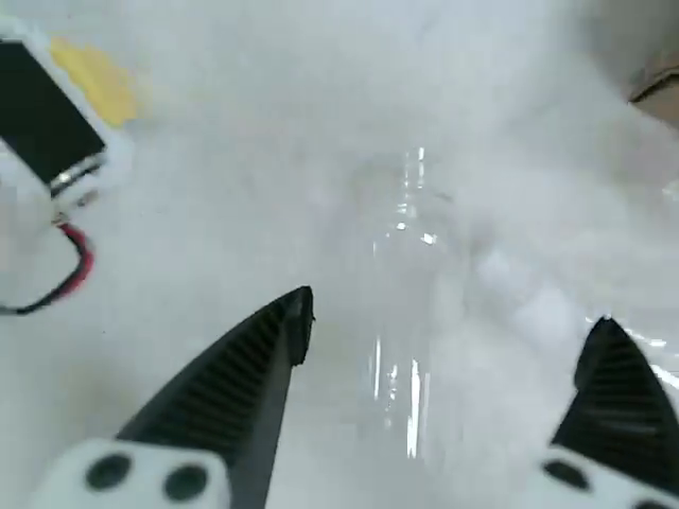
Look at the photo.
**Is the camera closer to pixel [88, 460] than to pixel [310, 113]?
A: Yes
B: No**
A

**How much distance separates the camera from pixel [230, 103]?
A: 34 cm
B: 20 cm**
B

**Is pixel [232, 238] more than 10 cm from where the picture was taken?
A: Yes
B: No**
A

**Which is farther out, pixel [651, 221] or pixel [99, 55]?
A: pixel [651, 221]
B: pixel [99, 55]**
B

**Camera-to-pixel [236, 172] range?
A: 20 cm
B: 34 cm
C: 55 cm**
A

